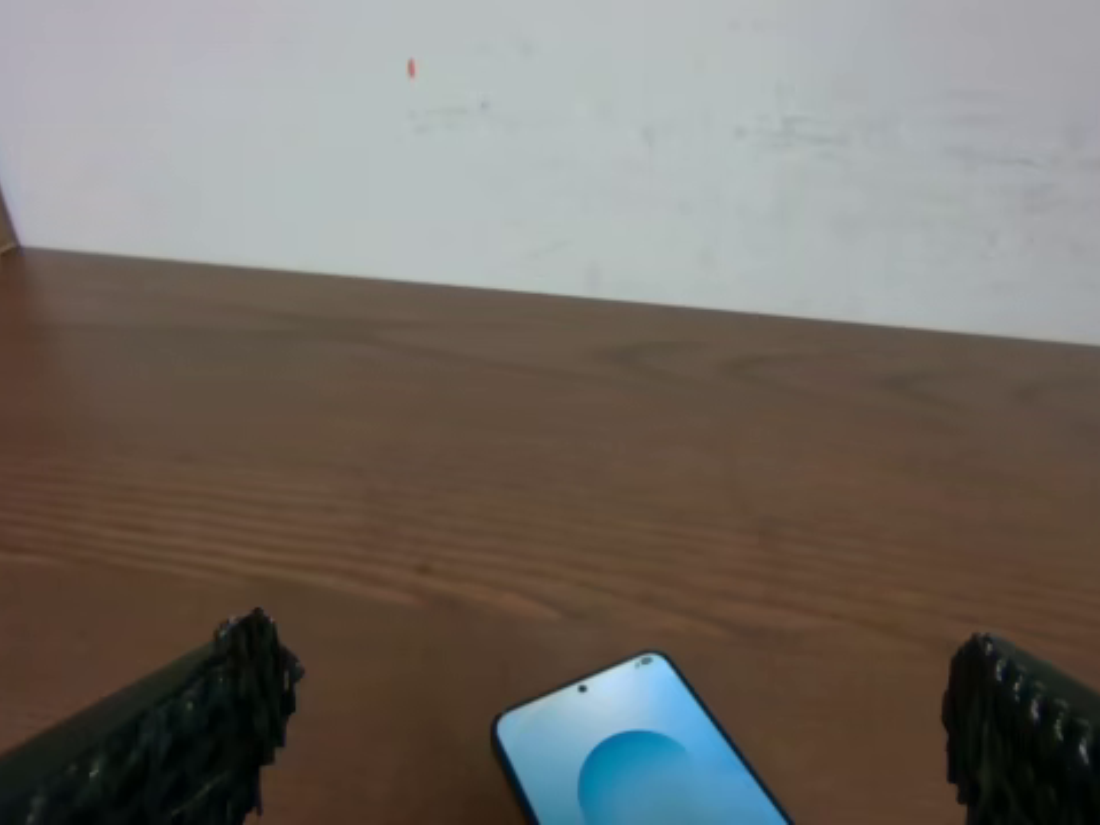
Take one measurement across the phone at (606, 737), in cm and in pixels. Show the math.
Actual size ≈ 8.3 cm
Edge pixels: (493, 737), (727, 737)
Apparent size = 727 - 493 = 234 px
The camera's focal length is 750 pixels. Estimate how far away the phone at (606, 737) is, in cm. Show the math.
Depth = focal length · actual size / apparent size = 750 · 8.3 / 234 = 26.6 cm
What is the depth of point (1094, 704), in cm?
7.5
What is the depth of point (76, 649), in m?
0.291
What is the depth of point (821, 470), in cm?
43.2
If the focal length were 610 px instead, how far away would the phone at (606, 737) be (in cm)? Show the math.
Depth = focal length · actual size / apparent size = 610 · 8.3 / 234 = 21.6 cm
